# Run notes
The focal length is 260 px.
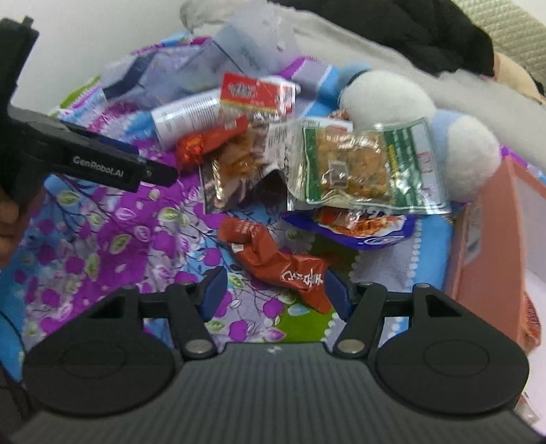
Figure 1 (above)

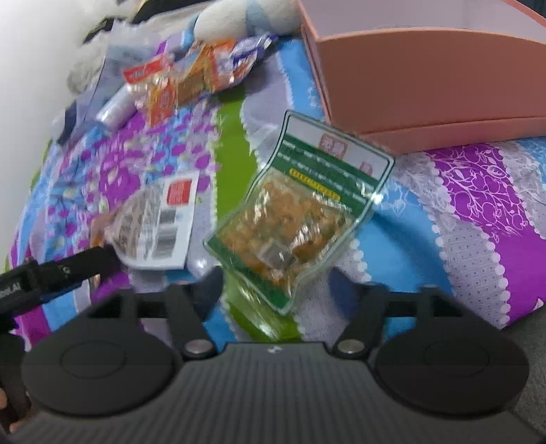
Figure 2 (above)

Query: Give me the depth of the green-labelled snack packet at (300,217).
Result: 6.3 inches.
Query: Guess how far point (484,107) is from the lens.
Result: 5.8 inches.
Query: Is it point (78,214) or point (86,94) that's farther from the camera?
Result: Point (86,94).
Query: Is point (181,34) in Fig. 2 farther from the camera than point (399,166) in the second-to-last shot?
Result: Yes.
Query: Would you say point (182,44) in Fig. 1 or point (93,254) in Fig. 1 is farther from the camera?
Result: Point (182,44) in Fig. 1.
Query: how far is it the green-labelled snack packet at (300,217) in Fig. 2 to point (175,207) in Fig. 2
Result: 5.7 inches.
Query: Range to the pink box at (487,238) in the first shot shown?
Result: 6.8 inches.
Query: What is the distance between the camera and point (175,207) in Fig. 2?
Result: 9.7 inches.
